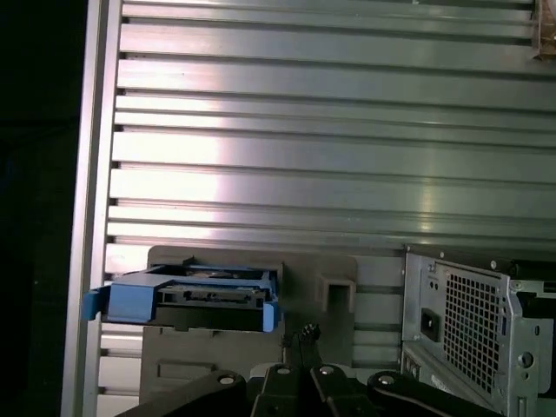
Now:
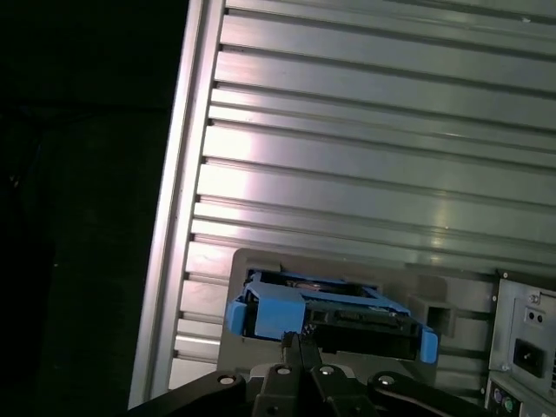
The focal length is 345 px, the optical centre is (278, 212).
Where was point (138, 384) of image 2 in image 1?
[69, 384]
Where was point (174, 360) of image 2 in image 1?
[101, 359]
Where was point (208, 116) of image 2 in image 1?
[114, 123]
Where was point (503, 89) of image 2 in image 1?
[397, 70]
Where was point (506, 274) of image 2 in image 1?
[409, 248]
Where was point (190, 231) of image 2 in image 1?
[107, 233]
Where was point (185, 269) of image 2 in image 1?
[105, 270]
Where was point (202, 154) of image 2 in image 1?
[112, 159]
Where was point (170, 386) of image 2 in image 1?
[100, 383]
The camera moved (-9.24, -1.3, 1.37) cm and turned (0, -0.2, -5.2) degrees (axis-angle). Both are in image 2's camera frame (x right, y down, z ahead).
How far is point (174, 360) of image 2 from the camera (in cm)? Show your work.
Match in image 1: (101, 359)
Lens distortion: small
Corrected for the turn = (101, 359) rotated by (0, 0.2, 5.2) degrees = (90, 342)
Disparity in x = 90 − 174 = -84 px
Pixels from centre = 90 − 278 = -188 px
Depth = (focal length × move right − pixels from centre × move ahead) ÷ disparity = (345 × (-9.24) − (-188) × 1.37) ÷ (-84) = (-3187.8 − (-257.56)) ÷ (-84) = -2930.24 ÷ (-84) = 34.9 cm
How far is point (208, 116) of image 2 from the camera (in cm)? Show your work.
Match in image 1: (114, 123)
Lens distortion: small
Corrected for the turn = (114, 123) rotated by (0, 0.2, 5.2) degrees = (124, 109)
Disparity in x = 124 − 208 = -84 px
Pixels from centre = 124 − 278 = -154 px
Depth = (focal length × move right − pixels from centre × move ahead) ÷ disparity = (345 × (-9.24) − (-154) × 1.37) ÷ (-84) = (-3187.8 − (-210.98)) ÷ (-84) = -2976.82 ÷ (-84) = 35.4 cm
